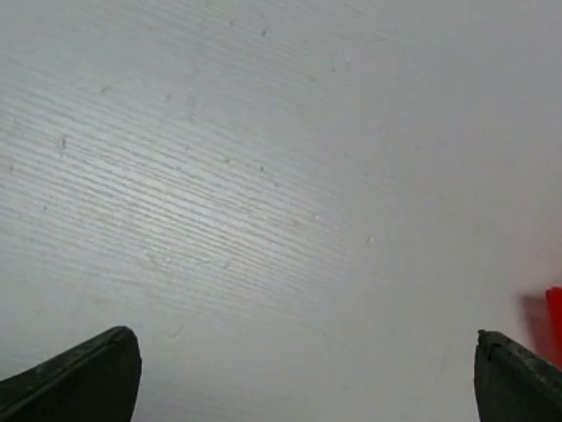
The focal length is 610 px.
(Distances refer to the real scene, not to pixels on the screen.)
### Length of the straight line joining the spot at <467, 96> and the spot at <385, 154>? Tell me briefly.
Best guess: 70 mm.

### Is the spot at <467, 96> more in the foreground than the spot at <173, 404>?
no

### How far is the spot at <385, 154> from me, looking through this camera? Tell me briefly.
The spot at <385, 154> sits about 352 mm away.

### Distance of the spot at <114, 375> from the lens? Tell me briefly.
Its depth is about 132 mm.

